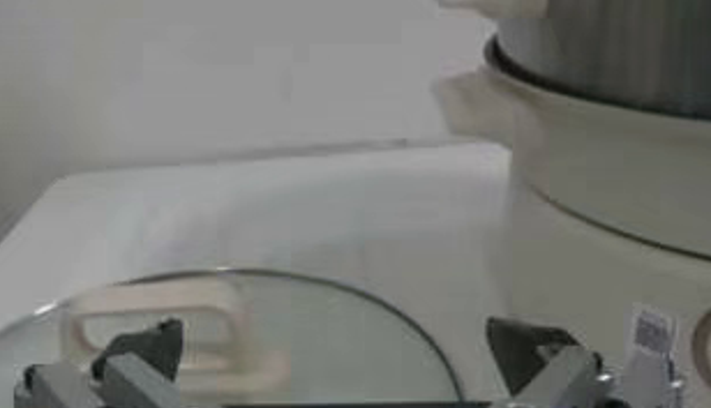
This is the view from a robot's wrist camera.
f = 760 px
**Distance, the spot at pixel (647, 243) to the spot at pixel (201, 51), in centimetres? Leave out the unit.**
47.3

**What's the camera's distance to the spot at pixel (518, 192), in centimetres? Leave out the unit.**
38.7

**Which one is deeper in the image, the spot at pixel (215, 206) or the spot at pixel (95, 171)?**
spot at pixel (95, 171)

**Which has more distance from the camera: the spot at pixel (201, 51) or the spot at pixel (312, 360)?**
spot at pixel (201, 51)

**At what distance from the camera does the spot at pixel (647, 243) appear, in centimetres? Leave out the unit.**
31.6

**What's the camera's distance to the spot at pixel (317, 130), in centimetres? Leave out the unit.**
71.6

